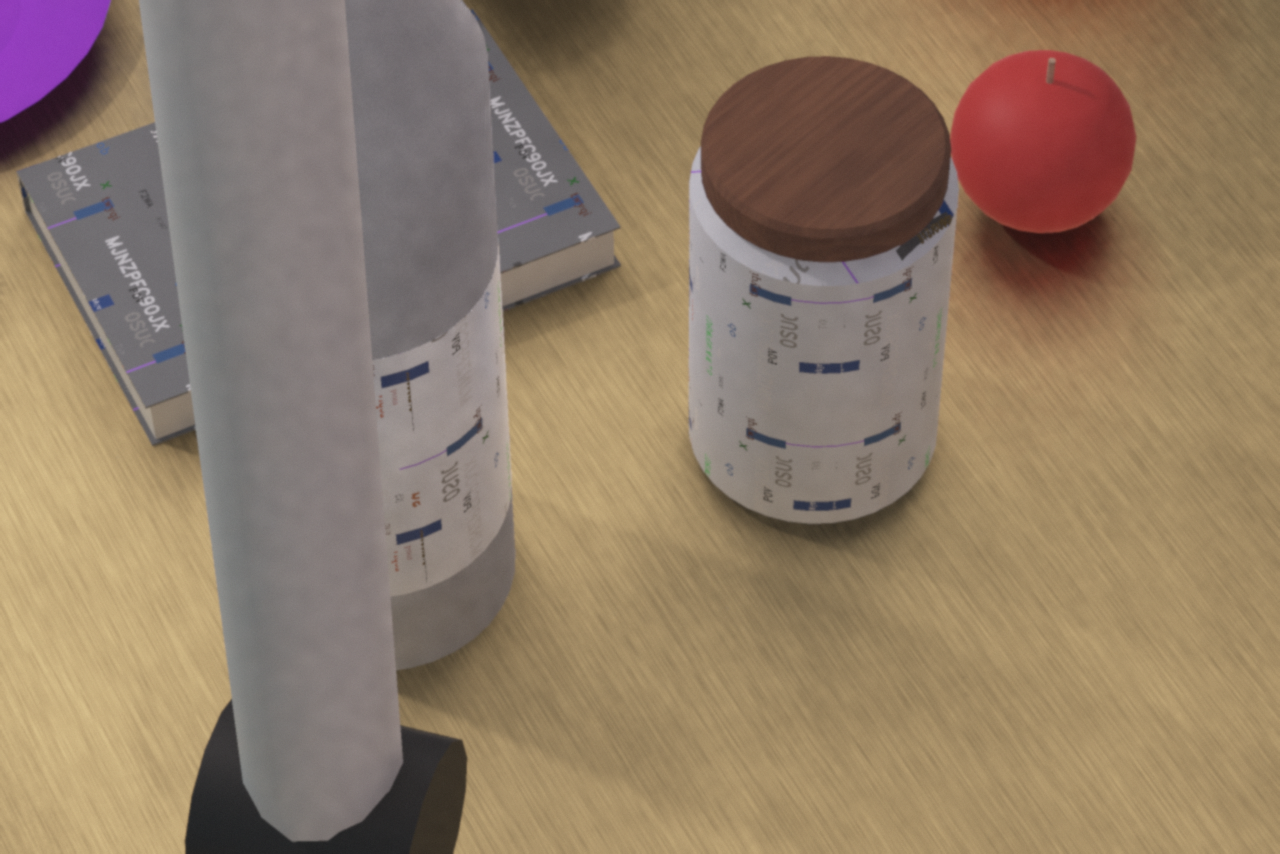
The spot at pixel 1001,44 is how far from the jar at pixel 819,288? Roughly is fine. 1 ft.
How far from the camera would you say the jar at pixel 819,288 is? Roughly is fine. 4 ft.
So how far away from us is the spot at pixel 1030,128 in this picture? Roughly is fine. 4 ft.
